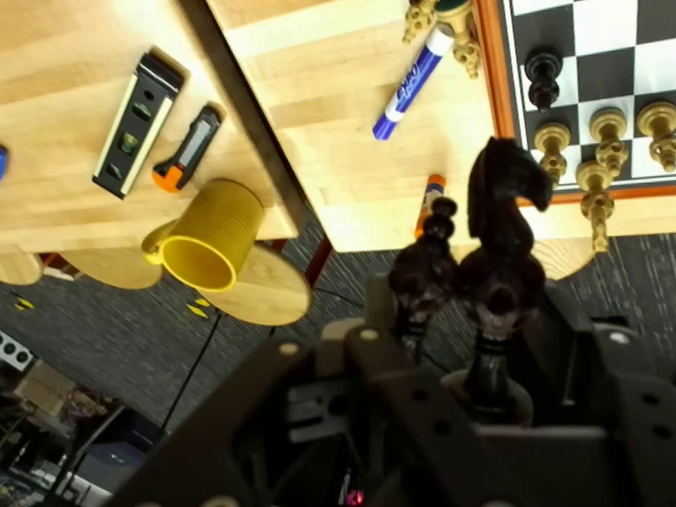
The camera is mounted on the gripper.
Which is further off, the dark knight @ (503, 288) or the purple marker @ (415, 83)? The purple marker is further.
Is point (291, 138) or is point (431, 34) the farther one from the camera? Point (291, 138) is the more distant one.
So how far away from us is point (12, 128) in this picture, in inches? 24.8 in from the camera.
